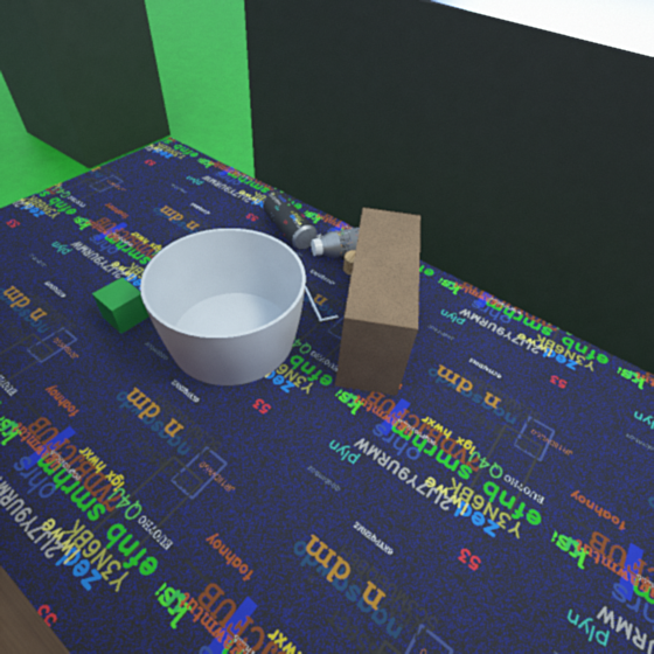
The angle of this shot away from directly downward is 42°.
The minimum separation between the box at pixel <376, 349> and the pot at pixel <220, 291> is 62 mm.
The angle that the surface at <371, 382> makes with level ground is 90°.
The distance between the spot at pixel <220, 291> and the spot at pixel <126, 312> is 151 mm.
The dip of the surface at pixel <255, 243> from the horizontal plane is 86°.
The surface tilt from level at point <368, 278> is 0°.
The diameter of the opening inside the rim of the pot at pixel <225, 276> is 214 mm.
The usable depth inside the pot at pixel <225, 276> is 121 mm.
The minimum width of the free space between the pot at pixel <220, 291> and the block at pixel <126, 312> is 38 mm.
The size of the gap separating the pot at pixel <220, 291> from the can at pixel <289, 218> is 126 mm.
